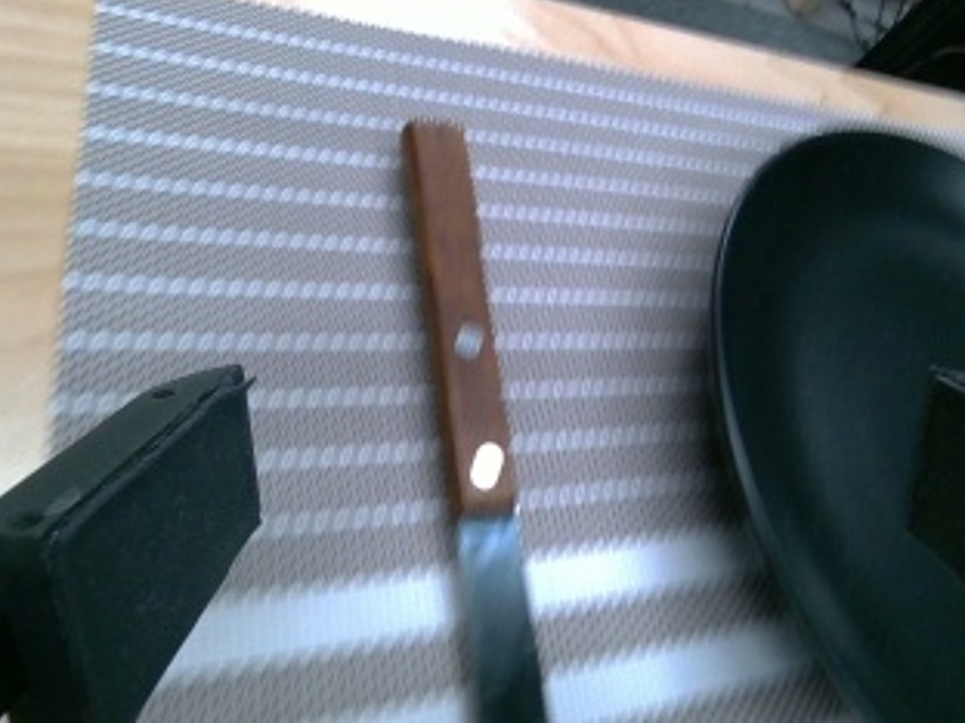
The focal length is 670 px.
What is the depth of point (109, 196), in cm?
14.4
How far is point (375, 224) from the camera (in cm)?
16.5
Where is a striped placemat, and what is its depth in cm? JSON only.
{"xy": [248, 273], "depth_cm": 14.8}
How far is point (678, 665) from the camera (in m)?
0.145
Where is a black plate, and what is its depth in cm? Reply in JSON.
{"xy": [855, 338], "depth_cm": 20.0}
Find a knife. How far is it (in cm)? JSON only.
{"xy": [471, 446], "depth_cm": 14.2}
